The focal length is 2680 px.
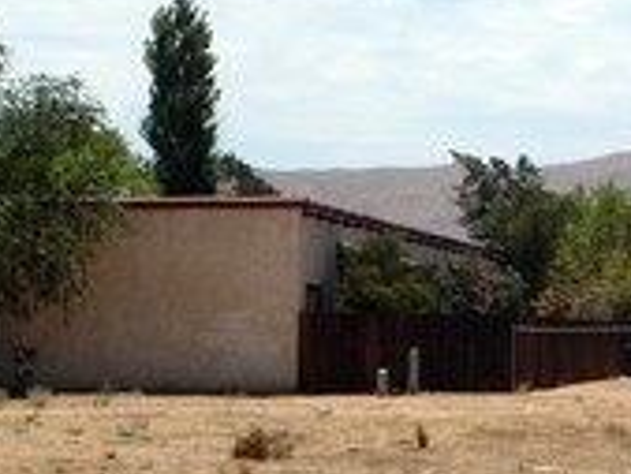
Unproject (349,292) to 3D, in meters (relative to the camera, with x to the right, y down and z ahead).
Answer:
(0.81, 1.35, 64.71)

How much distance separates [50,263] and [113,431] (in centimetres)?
1963

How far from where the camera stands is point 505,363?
2565 inches

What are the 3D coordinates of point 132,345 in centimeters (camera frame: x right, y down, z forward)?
(-426, 253, 6330)

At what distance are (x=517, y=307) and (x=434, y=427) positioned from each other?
117 ft

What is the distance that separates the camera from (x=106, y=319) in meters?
63.6

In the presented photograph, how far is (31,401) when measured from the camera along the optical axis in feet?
180

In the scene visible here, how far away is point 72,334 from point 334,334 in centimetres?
651

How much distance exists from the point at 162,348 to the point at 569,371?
1220cm

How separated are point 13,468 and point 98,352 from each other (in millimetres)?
30369

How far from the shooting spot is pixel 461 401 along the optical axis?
2203 inches

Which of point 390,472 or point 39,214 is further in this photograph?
point 39,214

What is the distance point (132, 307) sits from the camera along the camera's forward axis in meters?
63.5

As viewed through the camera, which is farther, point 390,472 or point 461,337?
point 461,337

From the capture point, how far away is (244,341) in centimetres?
6198

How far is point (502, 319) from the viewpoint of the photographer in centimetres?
6578

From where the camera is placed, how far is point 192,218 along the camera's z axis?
63036 millimetres

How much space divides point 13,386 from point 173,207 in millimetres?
5568

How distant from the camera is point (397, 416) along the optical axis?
158 ft

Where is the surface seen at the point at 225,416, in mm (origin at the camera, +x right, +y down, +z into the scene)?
(-1607, 3235, 48687)
